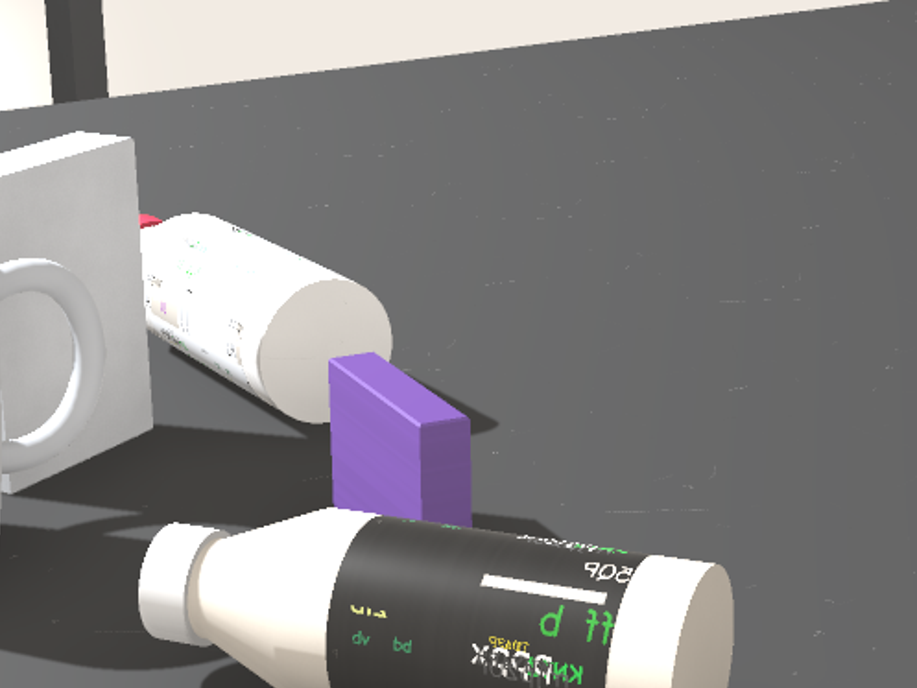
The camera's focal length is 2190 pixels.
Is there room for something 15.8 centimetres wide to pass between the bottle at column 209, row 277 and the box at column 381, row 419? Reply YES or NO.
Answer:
NO
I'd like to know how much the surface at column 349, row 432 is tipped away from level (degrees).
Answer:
90
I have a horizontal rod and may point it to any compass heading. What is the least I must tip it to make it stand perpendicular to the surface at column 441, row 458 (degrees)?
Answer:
0
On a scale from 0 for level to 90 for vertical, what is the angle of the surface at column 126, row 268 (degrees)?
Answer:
90
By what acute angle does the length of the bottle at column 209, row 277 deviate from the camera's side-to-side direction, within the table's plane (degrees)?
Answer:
59
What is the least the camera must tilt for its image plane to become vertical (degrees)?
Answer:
17
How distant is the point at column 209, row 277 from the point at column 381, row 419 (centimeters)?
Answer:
16.8
